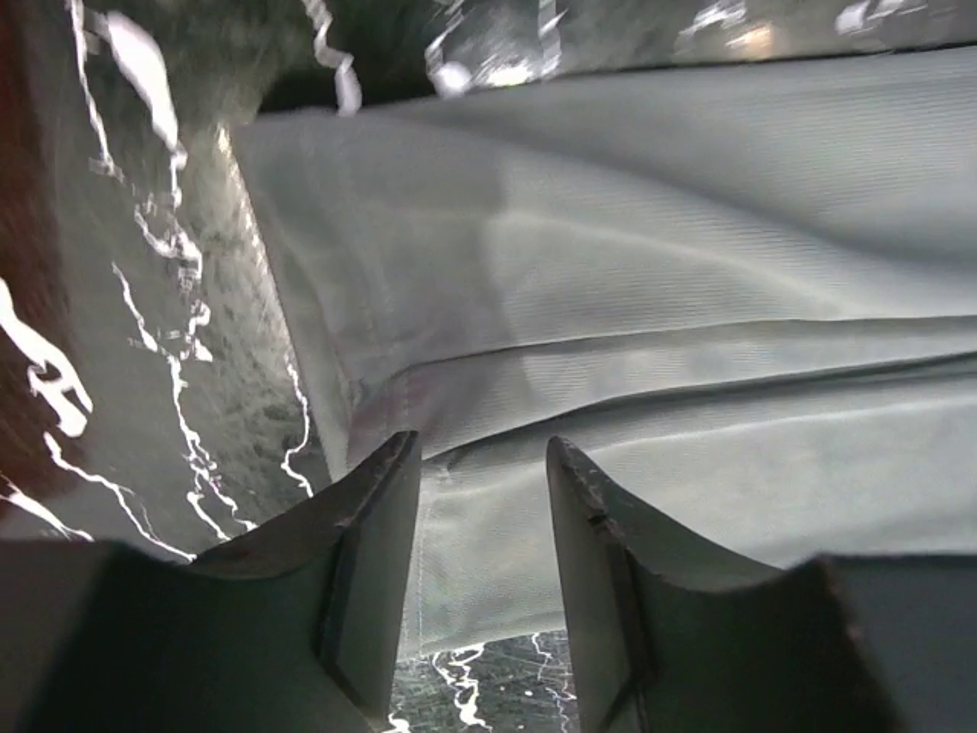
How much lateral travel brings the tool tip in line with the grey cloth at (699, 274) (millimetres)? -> Close to 63 millimetres to the right.
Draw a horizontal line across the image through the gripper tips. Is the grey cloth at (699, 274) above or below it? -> In the image, the grey cloth at (699, 274) is above the gripper tips.
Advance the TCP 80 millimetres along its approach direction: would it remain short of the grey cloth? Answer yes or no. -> No.
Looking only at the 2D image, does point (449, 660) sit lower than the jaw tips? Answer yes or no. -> Yes.
